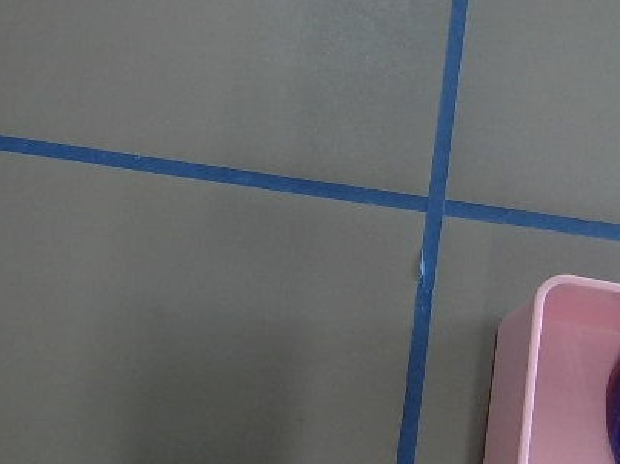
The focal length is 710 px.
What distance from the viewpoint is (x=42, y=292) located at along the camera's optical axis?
43.6cm

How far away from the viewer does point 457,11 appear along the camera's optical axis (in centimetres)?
46.9

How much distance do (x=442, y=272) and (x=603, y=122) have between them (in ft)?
0.468

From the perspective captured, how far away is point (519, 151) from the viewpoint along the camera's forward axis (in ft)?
1.483

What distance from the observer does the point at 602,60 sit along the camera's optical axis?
1.517ft

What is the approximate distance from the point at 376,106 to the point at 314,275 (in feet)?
0.383

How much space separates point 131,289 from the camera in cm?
43.7

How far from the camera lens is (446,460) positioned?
42.0 centimetres

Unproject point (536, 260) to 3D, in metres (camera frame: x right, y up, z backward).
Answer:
(0.137, -0.017, -0.440)

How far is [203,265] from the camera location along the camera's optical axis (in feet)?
1.444

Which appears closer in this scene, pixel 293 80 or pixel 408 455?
pixel 408 455

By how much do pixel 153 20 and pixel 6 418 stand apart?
269mm

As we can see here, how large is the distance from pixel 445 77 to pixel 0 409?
0.343 meters

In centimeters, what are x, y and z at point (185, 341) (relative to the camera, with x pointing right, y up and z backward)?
(-7.5, -6.6, -43.2)

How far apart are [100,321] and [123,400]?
0.049 m

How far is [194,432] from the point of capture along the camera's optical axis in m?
0.423

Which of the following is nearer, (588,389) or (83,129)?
(588,389)

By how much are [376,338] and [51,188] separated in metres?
0.225

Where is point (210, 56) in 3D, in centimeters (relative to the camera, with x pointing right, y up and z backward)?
(-6.7, 11.7, -46.6)

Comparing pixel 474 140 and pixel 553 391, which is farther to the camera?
pixel 474 140

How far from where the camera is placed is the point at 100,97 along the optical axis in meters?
0.461
